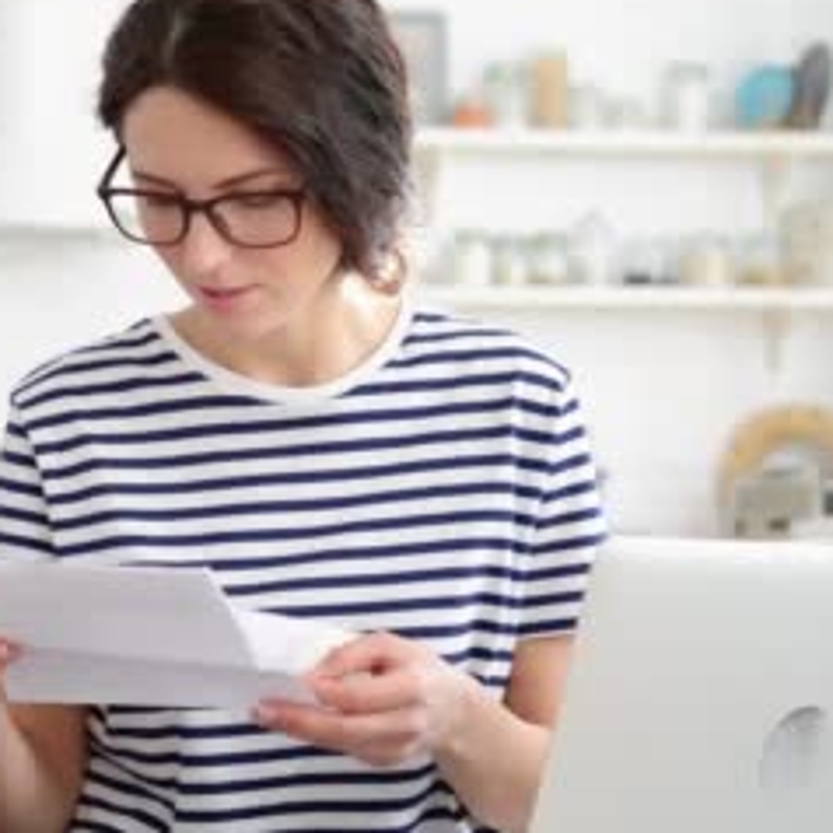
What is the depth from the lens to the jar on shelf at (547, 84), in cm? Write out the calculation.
Edges: (550, 50), (551, 129)
True size across the view ≈ 19.6 cm
Size in the image = √((551 - 550)² + (129 - 50)²) = 79 px
Focal length ≈ 2000 px
Distance = focal length · true size / size in the image = 2000 · 19.6 / 79 = 496.2 cm
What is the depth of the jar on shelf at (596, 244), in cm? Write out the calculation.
Edges: (594, 210), (594, 286)
True size across the view ≈ 18.9 cm
Size in the image = 286 - 210 = 76 px
Distance = focal length · true size / size in the image = 2000 · 18.9 / 76 = 497.4 cm
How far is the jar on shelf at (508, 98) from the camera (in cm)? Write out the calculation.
Edges: (505, 60), (505, 128)
True size across the view ≈ 16.8 cm
Size in the image = 128 - 60 = 68 px
Distance = focal length · true size / size in the image = 2000 · 16.8 / 68 = 494.1 cm
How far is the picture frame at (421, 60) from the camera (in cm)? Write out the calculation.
Edges: (418, 8), (421, 126)
True size across the view ≈ 29.6 cm
Size in the image = √((421 - 418)² + (126 - 8)²) = 118 px
Distance = focal length · true size / size in the image = 2000 · 29.6 / 118 = 501.7 cm
